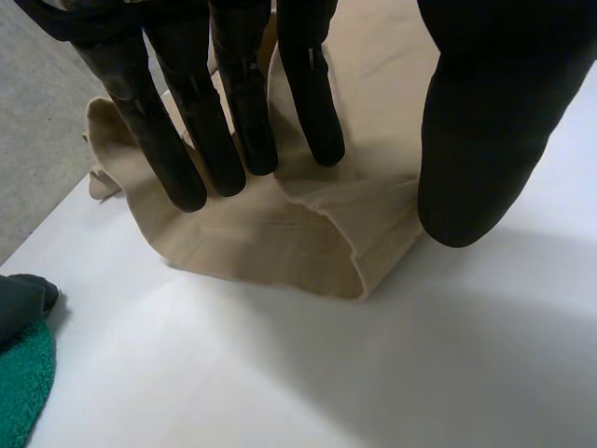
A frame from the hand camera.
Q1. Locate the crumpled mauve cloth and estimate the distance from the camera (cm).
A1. The camera can't see the crumpled mauve cloth from here.

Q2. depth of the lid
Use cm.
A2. No lid in view, so I can't say.

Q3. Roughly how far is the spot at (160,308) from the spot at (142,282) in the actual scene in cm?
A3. approx 4.1 centimeters

